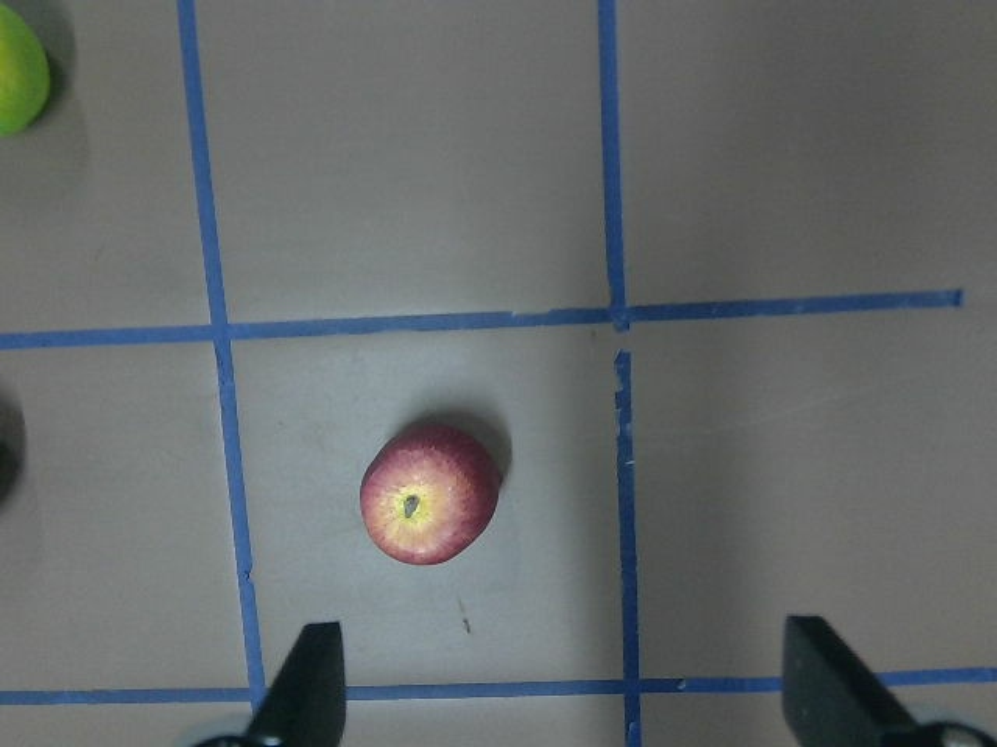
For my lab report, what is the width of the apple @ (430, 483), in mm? Best guess: 79 mm.
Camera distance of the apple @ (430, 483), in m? 0.388 m, roughly.
